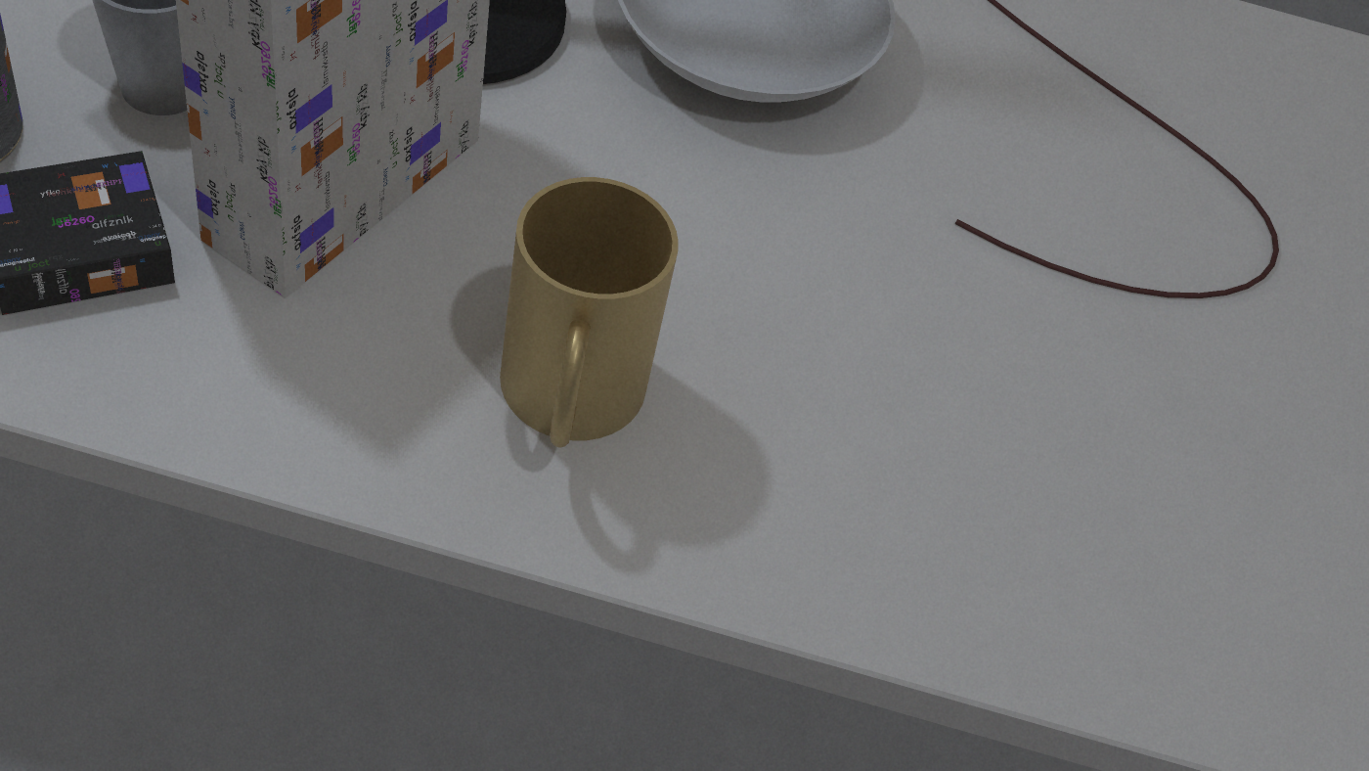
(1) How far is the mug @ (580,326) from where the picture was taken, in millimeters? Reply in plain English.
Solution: The range from the camera to the mug @ (580,326) is 798 mm.
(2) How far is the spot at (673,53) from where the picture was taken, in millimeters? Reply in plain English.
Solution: The range from the camera to the spot at (673,53) is 1060 mm.
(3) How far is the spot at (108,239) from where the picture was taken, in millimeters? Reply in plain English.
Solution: The range from the camera to the spot at (108,239) is 876 mm.
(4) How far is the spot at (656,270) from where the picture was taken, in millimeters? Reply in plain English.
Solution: The range from the camera to the spot at (656,270) is 853 mm.
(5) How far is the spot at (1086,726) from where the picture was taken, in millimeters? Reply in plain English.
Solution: The range from the camera to the spot at (1086,726) is 824 mm.
